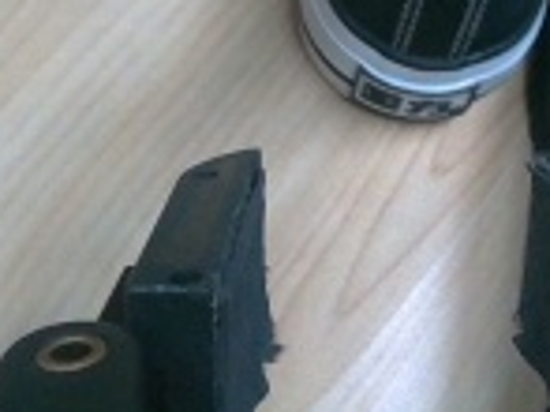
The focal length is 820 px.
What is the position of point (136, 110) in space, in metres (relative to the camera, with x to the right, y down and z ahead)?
(-0.038, -0.027, 0.231)

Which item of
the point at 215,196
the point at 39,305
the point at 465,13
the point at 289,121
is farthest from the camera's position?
the point at 289,121

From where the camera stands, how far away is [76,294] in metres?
0.212

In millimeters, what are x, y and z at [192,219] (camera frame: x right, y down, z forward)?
(-9, 1, 91)

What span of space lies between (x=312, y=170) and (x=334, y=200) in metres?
0.011

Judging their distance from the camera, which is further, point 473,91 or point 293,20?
point 293,20

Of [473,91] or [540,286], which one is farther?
[473,91]

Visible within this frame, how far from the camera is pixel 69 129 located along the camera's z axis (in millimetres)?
228

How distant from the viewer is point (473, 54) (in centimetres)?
20.5

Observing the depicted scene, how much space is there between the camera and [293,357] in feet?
0.690

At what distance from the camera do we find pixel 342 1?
0.683 feet

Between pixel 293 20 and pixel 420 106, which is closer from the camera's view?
pixel 420 106

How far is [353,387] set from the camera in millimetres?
209

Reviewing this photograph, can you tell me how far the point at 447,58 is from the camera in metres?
0.205

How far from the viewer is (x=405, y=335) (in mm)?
215

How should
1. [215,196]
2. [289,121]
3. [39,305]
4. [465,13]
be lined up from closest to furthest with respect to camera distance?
[215,196]
[465,13]
[39,305]
[289,121]

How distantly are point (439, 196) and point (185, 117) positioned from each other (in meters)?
0.075

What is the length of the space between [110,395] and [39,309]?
0.489ft

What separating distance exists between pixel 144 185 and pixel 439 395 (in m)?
0.097

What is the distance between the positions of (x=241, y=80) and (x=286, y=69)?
14 mm

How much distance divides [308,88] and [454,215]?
5.6 centimetres

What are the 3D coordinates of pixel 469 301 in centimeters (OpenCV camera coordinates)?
(5.3, 2.6, 21.9)

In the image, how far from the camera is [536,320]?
0.102 metres
